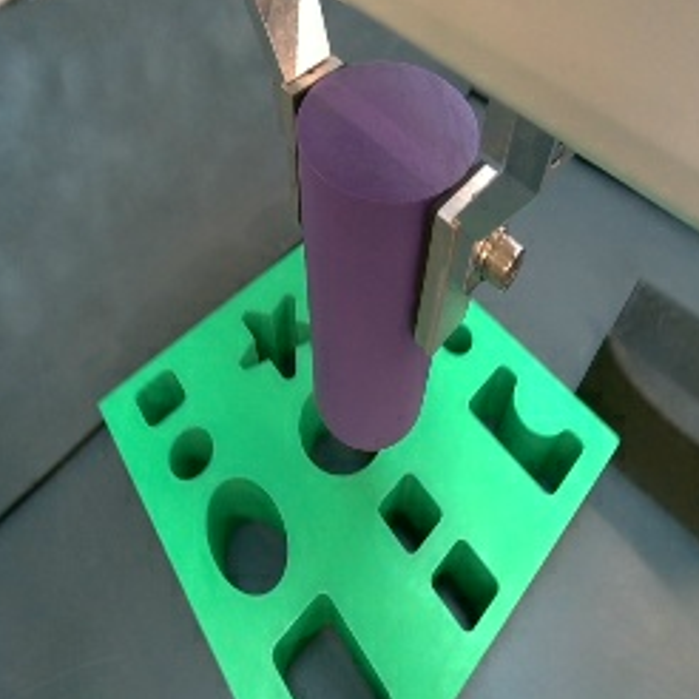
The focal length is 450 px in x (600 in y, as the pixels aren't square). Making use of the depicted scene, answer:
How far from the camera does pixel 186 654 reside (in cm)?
25.5

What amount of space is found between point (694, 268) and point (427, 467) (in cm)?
32.0

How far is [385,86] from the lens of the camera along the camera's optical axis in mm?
127

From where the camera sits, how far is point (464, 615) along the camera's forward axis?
0.262m

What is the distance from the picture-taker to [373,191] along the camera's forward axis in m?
0.107

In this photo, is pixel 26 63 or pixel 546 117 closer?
pixel 546 117

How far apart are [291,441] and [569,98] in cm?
22.4

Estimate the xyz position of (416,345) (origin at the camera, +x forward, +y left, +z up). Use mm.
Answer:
(145, -22, 1)

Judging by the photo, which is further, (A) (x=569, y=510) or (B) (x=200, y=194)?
(B) (x=200, y=194)

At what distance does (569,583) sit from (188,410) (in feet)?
0.818

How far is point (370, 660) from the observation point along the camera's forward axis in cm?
21.1

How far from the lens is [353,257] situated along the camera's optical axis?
0.388 ft

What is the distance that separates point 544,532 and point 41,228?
34.8 cm

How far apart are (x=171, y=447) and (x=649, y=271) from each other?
41.1 centimetres

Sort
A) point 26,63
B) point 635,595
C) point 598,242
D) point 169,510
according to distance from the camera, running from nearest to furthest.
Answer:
point 169,510 < point 635,595 < point 26,63 < point 598,242

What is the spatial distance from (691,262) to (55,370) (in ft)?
1.736

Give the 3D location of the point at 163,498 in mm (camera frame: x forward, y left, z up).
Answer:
(248, 105, -63)

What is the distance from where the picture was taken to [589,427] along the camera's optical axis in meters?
0.269

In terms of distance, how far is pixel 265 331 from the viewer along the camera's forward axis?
32.2cm

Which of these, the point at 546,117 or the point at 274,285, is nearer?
the point at 546,117

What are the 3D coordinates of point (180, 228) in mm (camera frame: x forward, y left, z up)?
(349, 134, 72)

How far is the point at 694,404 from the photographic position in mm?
328

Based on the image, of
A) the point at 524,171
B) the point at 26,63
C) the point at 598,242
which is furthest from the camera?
the point at 598,242
